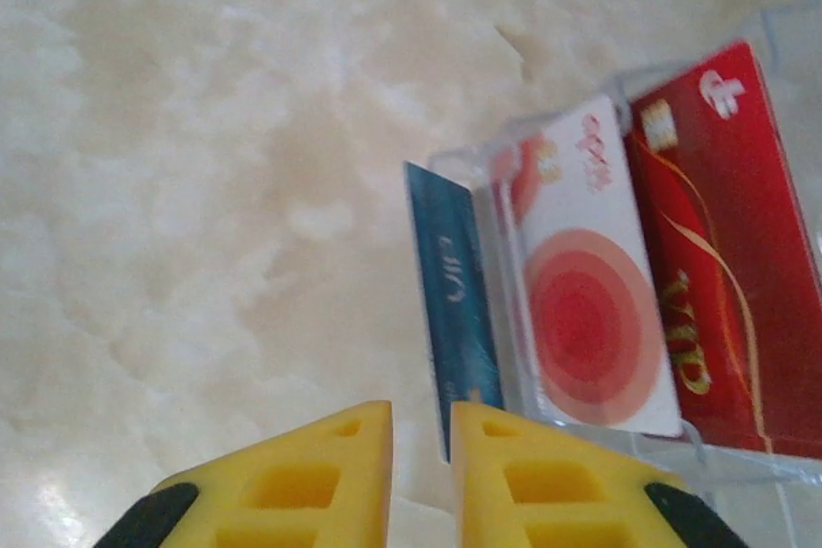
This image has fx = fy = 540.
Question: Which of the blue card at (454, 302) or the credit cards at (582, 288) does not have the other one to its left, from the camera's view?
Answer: The blue card

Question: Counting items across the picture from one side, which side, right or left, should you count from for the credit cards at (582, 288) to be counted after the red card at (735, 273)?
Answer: Right

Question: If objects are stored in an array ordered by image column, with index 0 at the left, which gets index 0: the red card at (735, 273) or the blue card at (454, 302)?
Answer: The blue card

